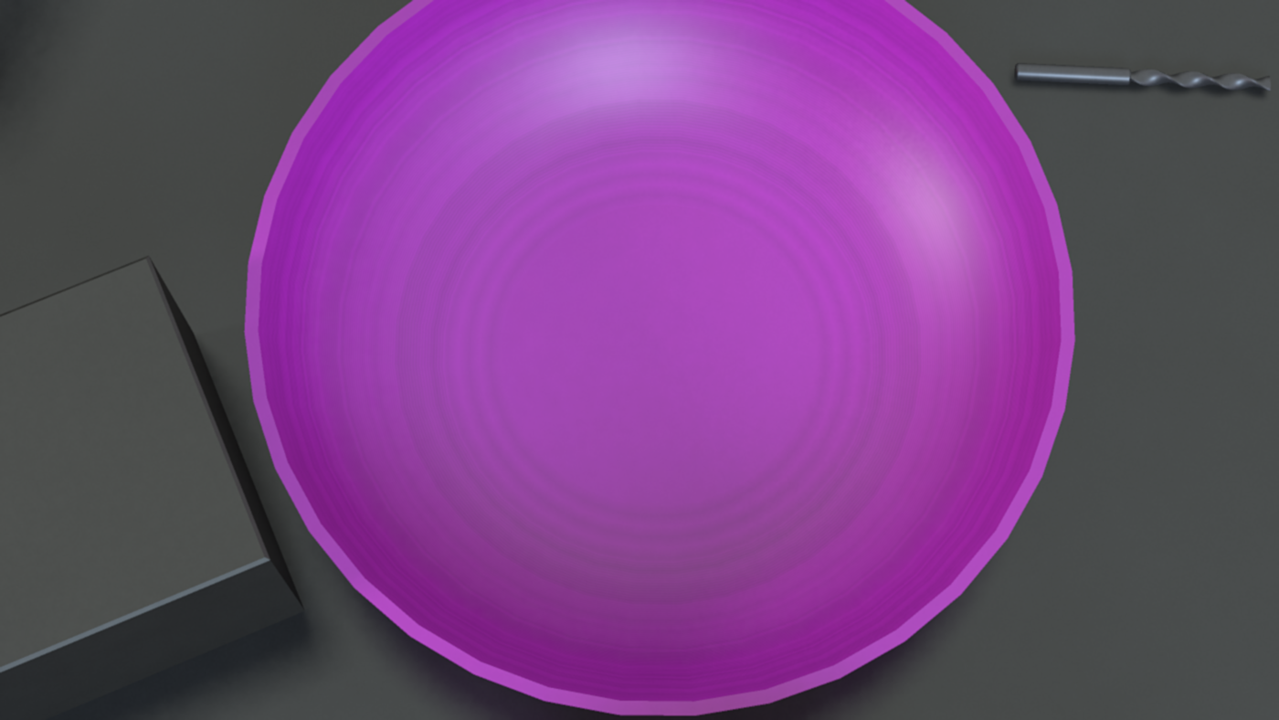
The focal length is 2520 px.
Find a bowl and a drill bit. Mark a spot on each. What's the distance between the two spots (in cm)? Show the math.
Bowl: at (660, 337), depth ≈ 60.4 cm
Drill bit: at (1136, 77), depth ≈ 62.3 cm
Difference across the image ≈ 13.4 cm
Depth difference = 62.3 - 60.4 = 1.9 cm
Distance = sqrt(difference across the image^2 + depth difference^2) = sqrt(13.4^2 + 1.9^2) = 13.5 cm
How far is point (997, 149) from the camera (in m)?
0.581
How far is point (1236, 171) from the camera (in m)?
0.620
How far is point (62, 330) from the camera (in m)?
0.544
